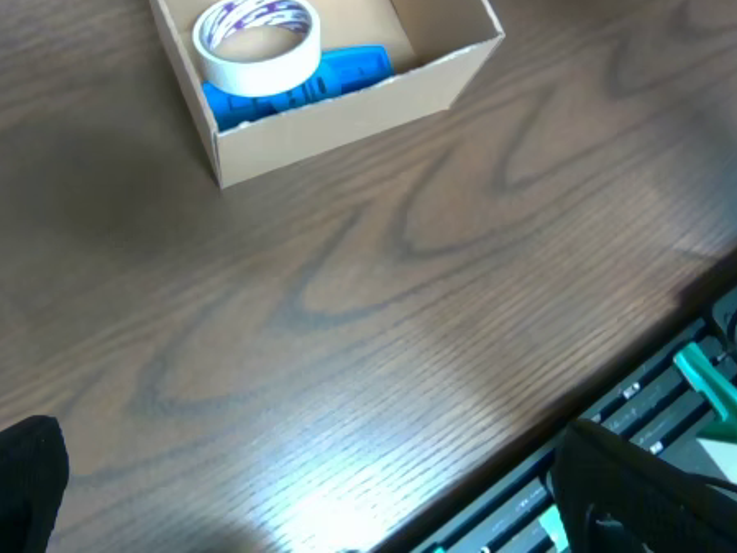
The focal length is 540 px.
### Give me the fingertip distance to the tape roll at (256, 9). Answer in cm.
38.0 cm

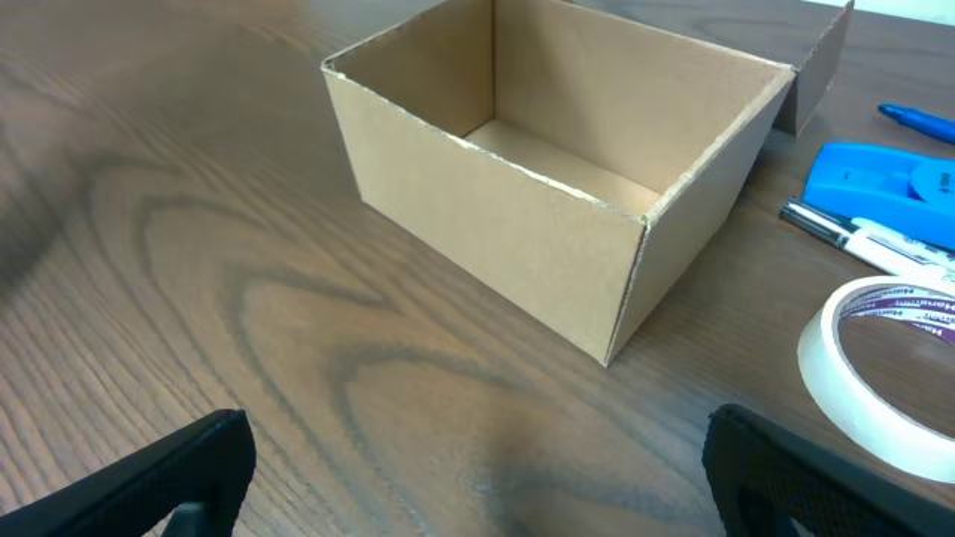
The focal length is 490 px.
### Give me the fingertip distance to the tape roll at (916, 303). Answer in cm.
26.0 cm

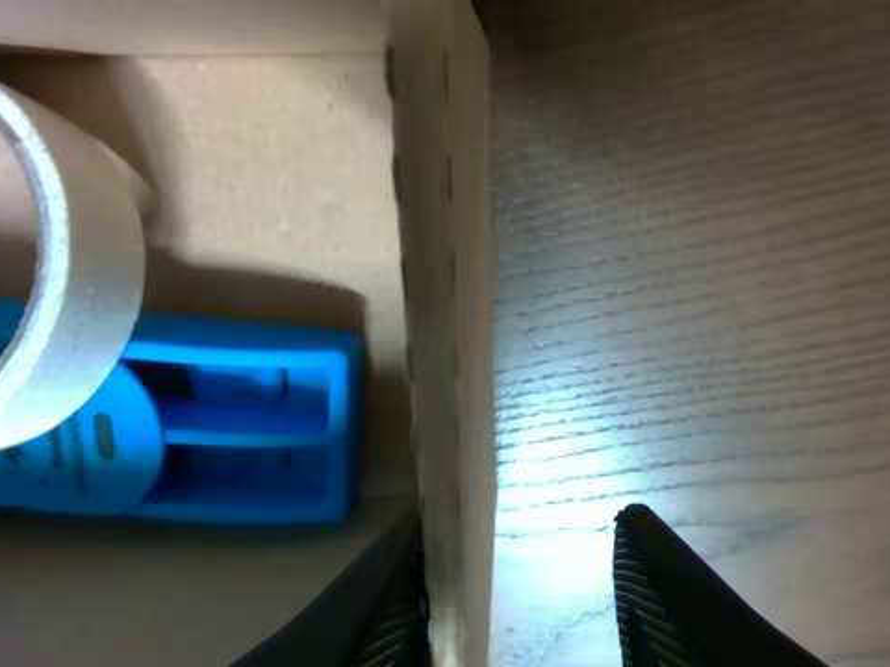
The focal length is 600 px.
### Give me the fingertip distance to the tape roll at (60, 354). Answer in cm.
10.4 cm

